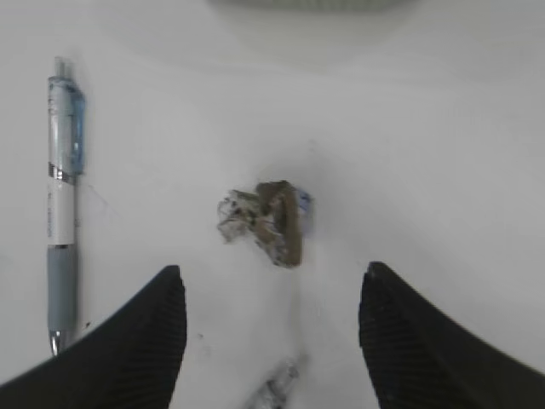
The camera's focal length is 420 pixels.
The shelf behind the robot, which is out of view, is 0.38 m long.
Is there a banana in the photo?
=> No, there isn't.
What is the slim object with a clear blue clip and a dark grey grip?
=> A pen
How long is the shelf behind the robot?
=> The shelf behind the robot is 0.38 m long.
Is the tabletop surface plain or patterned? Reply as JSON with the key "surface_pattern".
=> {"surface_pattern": "plain"}
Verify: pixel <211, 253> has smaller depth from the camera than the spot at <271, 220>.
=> no
